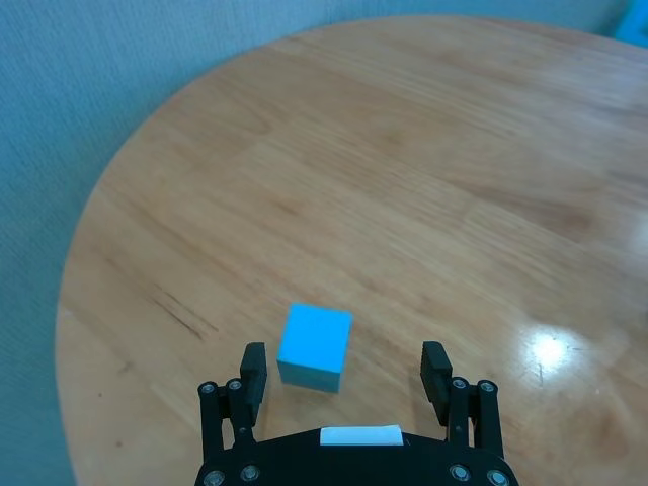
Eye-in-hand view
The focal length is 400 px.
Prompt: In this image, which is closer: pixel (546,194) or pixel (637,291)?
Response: Pixel (637,291)

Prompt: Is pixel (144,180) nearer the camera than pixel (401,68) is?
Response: Yes

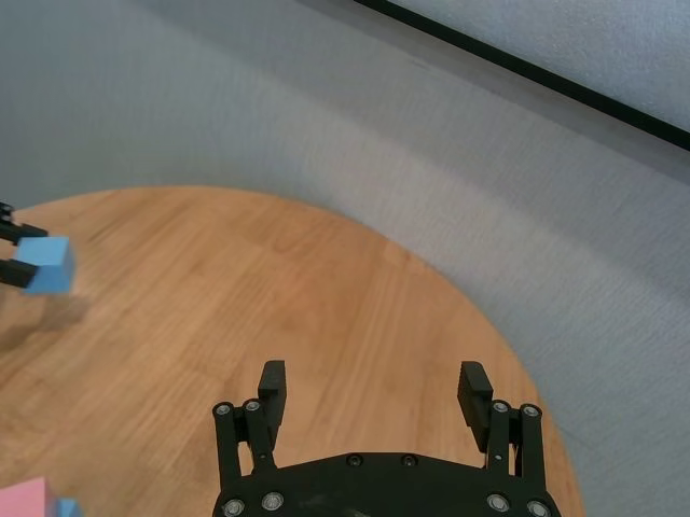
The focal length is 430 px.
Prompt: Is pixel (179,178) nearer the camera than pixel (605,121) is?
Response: No

